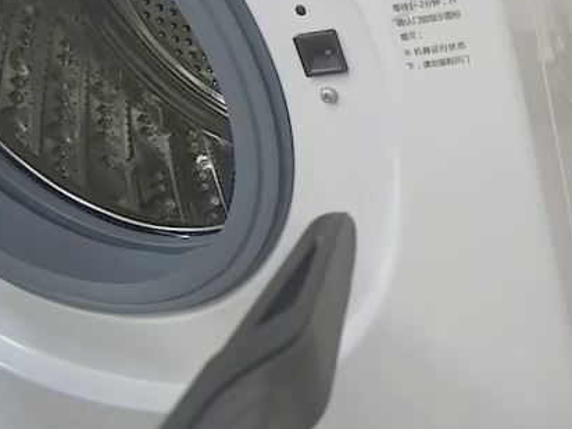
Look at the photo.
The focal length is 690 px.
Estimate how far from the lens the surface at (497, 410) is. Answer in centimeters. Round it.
~39 cm.
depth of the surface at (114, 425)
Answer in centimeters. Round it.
~57 cm.
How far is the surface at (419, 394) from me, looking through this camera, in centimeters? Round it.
~41 cm.
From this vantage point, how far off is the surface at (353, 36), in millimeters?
~299 mm.
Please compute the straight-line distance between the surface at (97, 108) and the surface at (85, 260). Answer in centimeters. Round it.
~23 cm.
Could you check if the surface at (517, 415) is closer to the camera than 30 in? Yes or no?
Yes.
